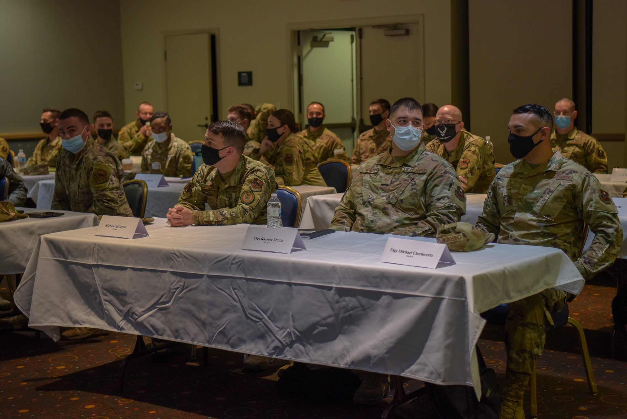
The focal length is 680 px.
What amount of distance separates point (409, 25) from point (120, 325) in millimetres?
7025

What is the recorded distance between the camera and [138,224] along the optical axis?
9.81ft

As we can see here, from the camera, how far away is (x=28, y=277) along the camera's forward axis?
3.14m

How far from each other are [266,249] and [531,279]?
0.96 meters

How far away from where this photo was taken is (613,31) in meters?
7.70

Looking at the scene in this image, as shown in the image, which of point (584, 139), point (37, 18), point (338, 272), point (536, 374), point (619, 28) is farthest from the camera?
point (37, 18)

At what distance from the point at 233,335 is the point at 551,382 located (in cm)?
150

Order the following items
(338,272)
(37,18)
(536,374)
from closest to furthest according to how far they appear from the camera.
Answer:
1. (338,272)
2. (536,374)
3. (37,18)

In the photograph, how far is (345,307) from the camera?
233cm

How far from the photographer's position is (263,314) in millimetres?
2527

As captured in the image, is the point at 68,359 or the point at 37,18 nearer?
the point at 68,359

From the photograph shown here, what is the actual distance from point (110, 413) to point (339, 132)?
7801mm

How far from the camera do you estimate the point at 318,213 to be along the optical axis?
15.6 ft

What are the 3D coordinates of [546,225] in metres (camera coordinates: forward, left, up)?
(2.83, -0.97, -0.07)

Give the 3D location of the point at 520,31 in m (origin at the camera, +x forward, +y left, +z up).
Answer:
(8.23, -2.51, 2.16)

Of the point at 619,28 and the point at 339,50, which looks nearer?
the point at 619,28

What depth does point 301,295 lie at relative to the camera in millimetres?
2422

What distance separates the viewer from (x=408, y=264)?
2.25 m

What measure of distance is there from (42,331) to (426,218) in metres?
2.45

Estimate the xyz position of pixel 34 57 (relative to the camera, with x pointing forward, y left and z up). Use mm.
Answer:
(9945, 4083, 2220)

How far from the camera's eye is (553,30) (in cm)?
804

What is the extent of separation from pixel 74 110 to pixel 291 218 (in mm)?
1625

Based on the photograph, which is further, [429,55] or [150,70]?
[150,70]
